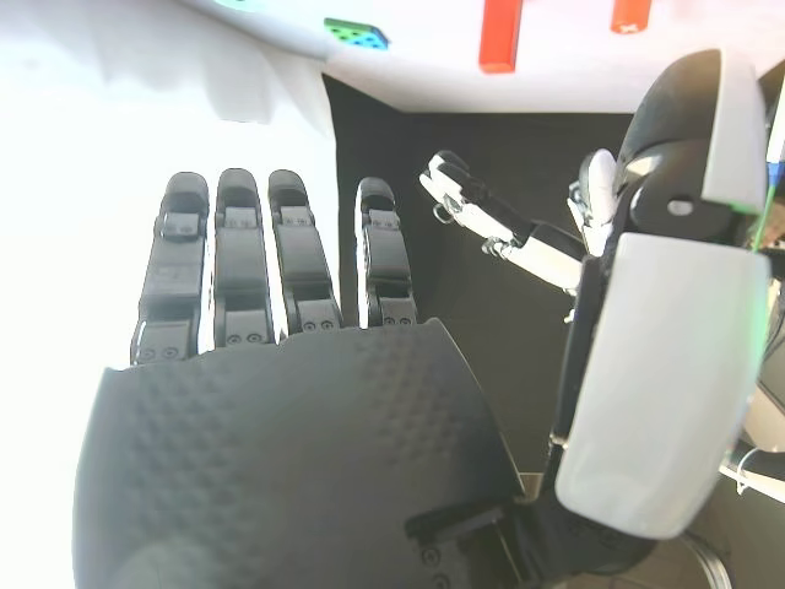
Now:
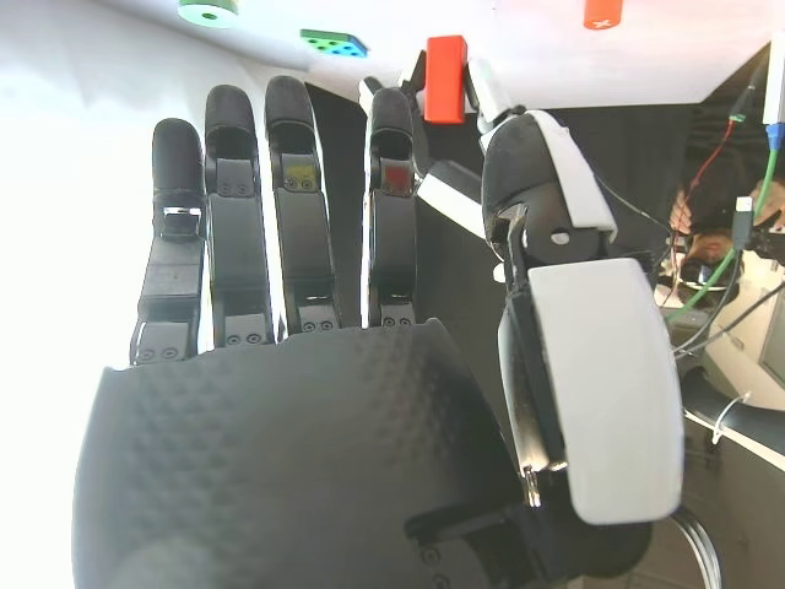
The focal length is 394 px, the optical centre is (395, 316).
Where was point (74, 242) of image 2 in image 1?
[88, 220]
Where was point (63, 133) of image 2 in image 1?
[83, 109]
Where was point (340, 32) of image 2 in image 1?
[363, 23]
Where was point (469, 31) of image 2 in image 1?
hidden
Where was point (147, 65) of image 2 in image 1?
[169, 46]
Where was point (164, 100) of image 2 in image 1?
[184, 83]
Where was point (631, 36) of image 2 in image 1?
[654, 42]
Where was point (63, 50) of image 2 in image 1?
[86, 26]
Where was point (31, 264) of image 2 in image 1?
[45, 240]
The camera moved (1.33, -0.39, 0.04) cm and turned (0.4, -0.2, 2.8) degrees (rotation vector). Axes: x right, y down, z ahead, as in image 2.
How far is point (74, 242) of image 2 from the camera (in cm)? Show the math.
Match in image 1: (88, 220)
Lens distortion: too large to triangulate
Estimated depth ≈ 37.7 cm
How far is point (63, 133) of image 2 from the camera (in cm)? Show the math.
Match in image 1: (83, 109)
Lens distortion: too large to triangulate
Estimated depth ≈ 36.0 cm
